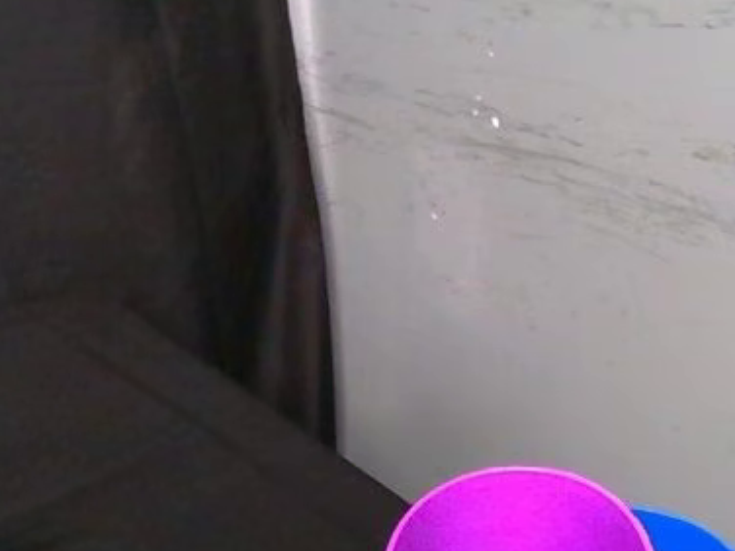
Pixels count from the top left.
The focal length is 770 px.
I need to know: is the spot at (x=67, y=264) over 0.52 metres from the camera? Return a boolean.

true

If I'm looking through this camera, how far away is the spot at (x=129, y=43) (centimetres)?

78.1 centimetres

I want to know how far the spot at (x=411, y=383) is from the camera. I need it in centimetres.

93.4 centimetres

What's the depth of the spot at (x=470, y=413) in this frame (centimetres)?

85.6 centimetres

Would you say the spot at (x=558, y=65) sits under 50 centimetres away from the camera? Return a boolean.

false

